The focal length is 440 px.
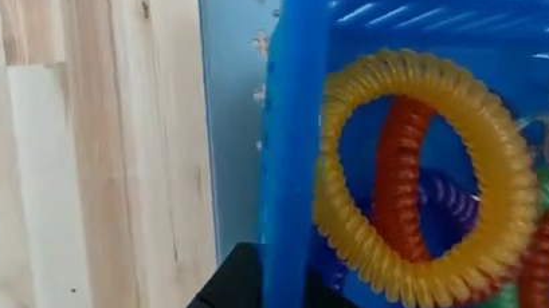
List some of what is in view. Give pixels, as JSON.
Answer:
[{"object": "single blue basket", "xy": [285, 145]}]

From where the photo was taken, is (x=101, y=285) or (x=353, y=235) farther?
(x=101, y=285)

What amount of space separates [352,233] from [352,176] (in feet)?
0.096

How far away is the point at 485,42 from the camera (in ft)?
0.492

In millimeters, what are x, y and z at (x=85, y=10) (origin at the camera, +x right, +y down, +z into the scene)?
(-128, -98, 287)

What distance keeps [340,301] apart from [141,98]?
0.250 meters

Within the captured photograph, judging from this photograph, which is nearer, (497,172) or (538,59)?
(497,172)

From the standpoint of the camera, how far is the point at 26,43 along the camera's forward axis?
0.286 metres

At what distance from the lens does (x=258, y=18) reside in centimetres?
14.2

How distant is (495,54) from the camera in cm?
15.1

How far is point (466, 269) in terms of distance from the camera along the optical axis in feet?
0.379

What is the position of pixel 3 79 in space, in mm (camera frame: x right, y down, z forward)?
(-190, -53, 287)

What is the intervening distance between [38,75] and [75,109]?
0.035m

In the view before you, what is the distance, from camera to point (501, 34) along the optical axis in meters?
0.149

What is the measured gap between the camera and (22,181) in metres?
0.292

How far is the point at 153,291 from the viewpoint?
302 mm

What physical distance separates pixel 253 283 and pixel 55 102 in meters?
0.264

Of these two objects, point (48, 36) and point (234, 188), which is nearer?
point (234, 188)
